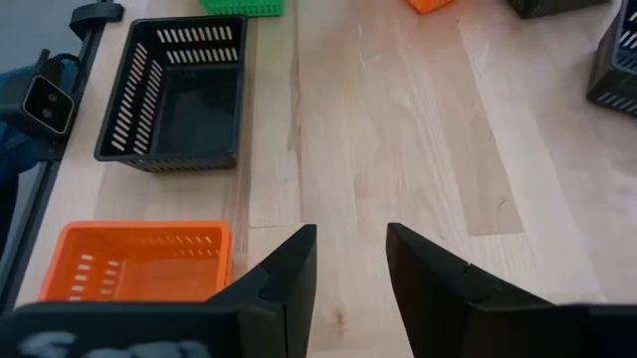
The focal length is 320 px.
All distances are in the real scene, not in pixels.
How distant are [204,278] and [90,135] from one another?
0.638 feet

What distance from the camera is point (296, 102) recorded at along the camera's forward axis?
329mm

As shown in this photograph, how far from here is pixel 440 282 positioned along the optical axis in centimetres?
6.8

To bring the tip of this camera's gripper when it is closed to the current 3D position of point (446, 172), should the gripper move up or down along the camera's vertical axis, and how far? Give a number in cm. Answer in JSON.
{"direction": "up", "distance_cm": 2.7}

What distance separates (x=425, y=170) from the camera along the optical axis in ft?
0.966

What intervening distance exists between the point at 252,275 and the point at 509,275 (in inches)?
10.04

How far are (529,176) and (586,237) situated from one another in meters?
0.065

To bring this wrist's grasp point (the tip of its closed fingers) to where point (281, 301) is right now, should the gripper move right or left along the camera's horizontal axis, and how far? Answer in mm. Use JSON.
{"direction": "left", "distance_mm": 17}

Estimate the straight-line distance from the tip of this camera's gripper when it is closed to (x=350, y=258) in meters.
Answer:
0.161

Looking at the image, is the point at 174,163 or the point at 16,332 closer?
the point at 16,332

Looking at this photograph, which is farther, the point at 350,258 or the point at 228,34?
the point at 228,34

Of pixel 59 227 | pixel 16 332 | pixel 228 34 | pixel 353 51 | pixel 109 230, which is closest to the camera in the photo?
pixel 16 332

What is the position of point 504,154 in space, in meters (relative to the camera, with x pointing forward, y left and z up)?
(0.299, -0.172, 0.025)

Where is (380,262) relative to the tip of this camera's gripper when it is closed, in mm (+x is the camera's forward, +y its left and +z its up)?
(152, -39, -47)

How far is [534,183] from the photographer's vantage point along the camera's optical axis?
287 mm

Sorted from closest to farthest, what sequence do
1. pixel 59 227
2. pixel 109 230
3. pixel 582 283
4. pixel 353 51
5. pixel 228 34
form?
pixel 109 230
pixel 582 283
pixel 59 227
pixel 228 34
pixel 353 51

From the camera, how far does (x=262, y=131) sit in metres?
0.316

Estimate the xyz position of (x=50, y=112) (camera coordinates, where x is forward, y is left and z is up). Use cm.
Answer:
(29.4, 24.8, 6.4)

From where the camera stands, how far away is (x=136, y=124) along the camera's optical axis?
0.293 metres

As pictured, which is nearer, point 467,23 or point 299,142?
point 299,142

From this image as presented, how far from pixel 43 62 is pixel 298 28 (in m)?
0.256

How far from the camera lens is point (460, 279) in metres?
0.066

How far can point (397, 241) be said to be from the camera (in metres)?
0.092

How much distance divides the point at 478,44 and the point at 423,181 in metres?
0.187

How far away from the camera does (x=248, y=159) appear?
0.996 feet

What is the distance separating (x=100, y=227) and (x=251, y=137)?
0.485 ft

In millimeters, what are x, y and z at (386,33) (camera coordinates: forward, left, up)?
(367, -77, 170)
